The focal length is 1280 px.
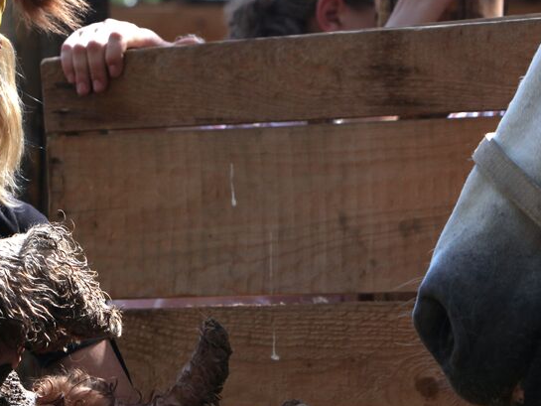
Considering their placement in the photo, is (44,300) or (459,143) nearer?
(44,300)

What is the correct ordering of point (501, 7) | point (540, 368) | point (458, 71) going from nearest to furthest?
point (540, 368) → point (458, 71) → point (501, 7)

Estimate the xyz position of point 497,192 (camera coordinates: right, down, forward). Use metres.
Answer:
(0.35, -0.02, 1.97)

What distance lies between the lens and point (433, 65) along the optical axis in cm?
256

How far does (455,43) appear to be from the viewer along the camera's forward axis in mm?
2528

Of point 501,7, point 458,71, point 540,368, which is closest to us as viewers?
point 540,368

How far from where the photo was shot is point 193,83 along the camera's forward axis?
2.77 m

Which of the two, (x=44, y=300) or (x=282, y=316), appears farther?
(x=282, y=316)

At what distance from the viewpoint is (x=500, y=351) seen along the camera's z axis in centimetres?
191

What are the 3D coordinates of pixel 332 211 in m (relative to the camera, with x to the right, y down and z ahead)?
(0.13, 0.02, 2.67)

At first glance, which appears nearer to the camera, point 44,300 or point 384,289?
point 44,300

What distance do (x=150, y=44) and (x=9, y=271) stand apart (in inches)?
40.4

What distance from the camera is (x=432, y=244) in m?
2.58

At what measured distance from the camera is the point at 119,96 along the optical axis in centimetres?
284

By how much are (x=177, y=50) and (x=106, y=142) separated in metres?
0.27

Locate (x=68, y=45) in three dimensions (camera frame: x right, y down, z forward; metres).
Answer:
(-0.45, -0.35, 2.85)

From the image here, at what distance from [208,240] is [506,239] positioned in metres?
0.95

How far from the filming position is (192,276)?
2.78m

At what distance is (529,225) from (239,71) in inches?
38.0

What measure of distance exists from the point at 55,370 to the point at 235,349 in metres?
0.41

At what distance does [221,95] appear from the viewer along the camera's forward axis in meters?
2.75

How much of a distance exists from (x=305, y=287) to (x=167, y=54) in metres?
0.59

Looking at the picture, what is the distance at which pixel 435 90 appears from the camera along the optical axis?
2.56m
